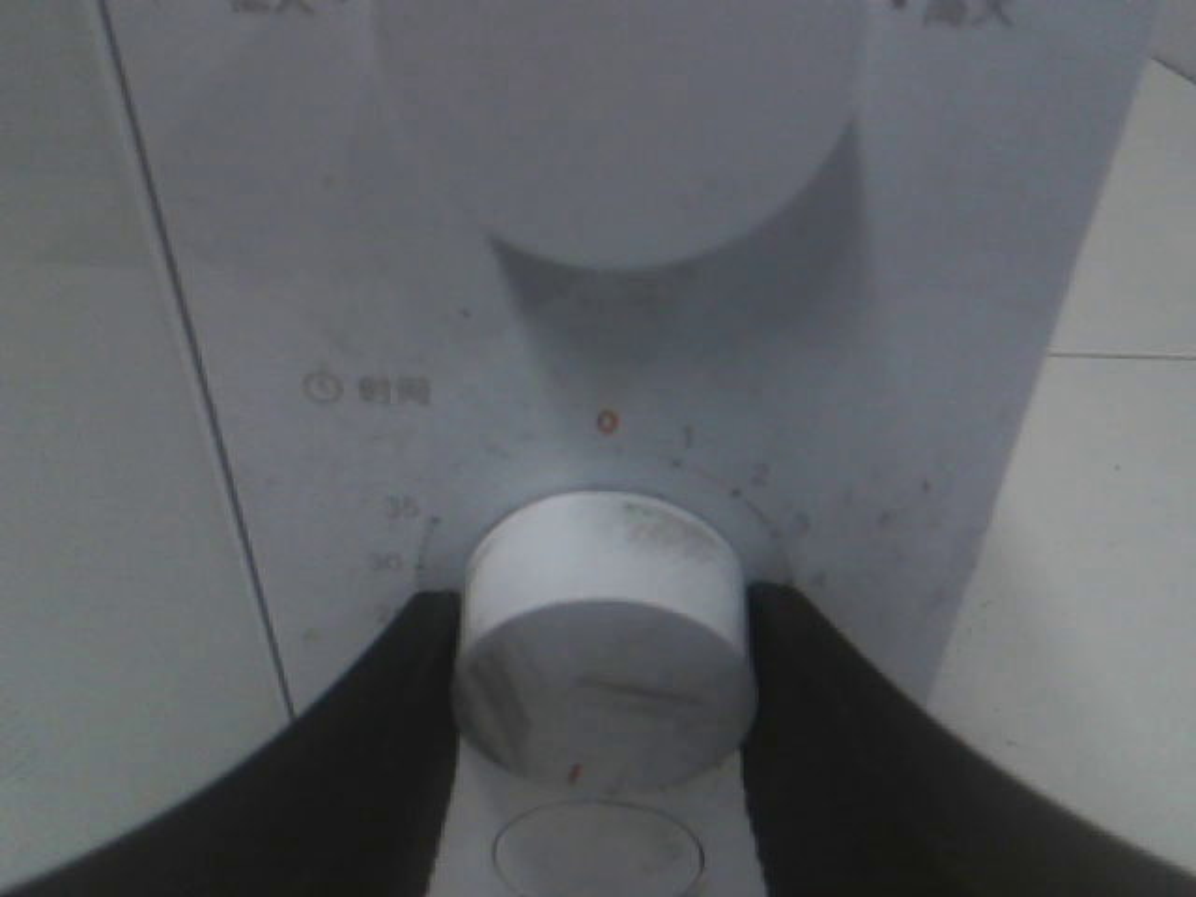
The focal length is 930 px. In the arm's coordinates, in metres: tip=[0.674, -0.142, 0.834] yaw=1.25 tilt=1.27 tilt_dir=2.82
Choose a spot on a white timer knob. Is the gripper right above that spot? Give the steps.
White timer knob: at (610, 636)
Where the gripper would land: (599, 654)
Error right in the image: about 0.000 m
Error up in the image: about -0.010 m
Image right, in the arm's axes = (cos(yaw), sin(yaw)) = (cos(1.25), sin(1.25)) = (0.315, 0.949)
Image up, in the arm's axes = (-sin(yaw), cos(yaw)) = (-0.949, 0.315)
Move = error right * image right + error up * image up = 0.000 * (0.315, 0.949) + (-0.010) * (-0.949, 0.315) = (0.009, -0.003) m
New position = tip + move = (0.674, -0.142) + (0.009, -0.003) = (0.683, -0.145) m
Length of the move = sqrt(0.009^2 + (-0.003)^2) = 0.009 m
Lined up (within 0.02 m)? 0.009 < 0.02, so yes
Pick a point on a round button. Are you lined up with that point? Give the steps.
Round button: at (598, 851)
Where the gripper would land: (599, 654)
Error right in the image: about 0.003 m
Error up in the image: about 0.002 m
Image right, in the arm's axes = (cos(yaw), sin(yaw)) = (cos(1.25), sin(1.25)) = (0.315, 0.949)
Image up, in the arm's axes = (-sin(yaw), cos(yaw)) = (-0.949, 0.315)
Move = error right * image right + error up * image up = 0.003 * (0.315, 0.949) + 0.002 * (-0.949, 0.315) = (-0.001, 0.003) m
New position = tip + move = (0.674, -0.142) + (-0.001, 0.003) = (0.673, -0.139) m
Length of the move = sqrt((-0.001)^2 + 0.003^2) = 0.003 m
Lined up (within 0.02 m)? 0.003 < 0.02, so yes
